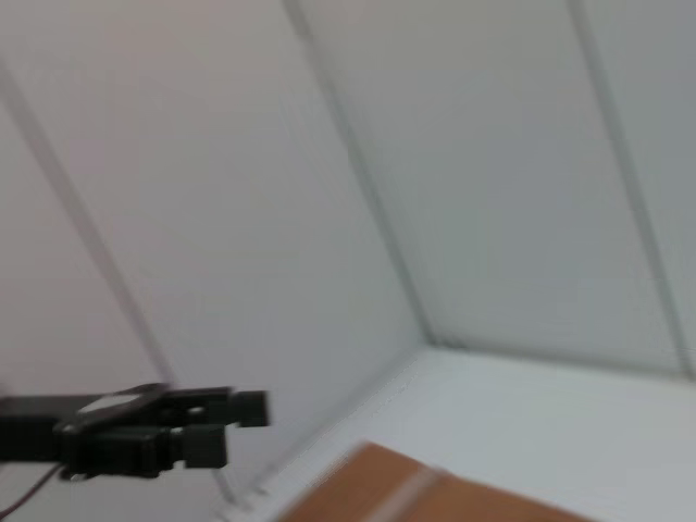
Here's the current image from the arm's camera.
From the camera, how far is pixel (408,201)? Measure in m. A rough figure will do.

1.00 metres.

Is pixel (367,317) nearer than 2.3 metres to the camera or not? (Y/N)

Y.

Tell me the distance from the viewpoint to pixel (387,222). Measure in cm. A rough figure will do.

106 centimetres.

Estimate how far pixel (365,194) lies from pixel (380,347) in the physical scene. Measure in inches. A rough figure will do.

10 inches.

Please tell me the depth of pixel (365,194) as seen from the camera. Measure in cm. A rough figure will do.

103 centimetres.

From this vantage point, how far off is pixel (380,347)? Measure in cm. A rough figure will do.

104 centimetres.

